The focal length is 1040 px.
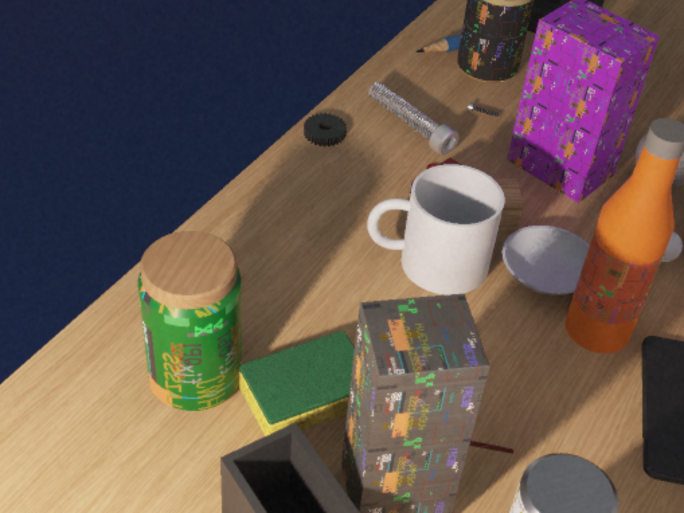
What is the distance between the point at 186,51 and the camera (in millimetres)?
2323

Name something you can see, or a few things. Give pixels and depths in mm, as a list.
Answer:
- box (411, 408): 684 mm
- jar (191, 320): 776 mm
- gear (328, 134): 1117 mm
- bottle (628, 245): 843 mm

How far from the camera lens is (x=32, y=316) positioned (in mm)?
1749

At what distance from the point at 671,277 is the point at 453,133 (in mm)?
268

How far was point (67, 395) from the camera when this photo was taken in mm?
865

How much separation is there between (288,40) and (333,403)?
1.652 meters

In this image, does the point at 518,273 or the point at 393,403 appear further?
the point at 518,273

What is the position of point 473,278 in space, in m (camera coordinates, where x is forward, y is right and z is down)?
(0.969, 0.123, 0.021)

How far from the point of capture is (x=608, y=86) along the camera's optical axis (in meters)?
0.980

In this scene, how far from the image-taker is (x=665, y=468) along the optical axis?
84.3 centimetres

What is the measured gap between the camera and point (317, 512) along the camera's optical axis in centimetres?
76.9

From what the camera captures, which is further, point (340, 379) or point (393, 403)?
point (340, 379)

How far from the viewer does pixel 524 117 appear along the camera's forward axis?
1.073 meters

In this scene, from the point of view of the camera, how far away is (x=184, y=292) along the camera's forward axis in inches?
30.13

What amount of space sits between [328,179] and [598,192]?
0.934 ft

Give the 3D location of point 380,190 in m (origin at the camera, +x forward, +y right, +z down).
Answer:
(1.075, 0.040, -0.069)

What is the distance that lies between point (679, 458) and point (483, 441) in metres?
0.160
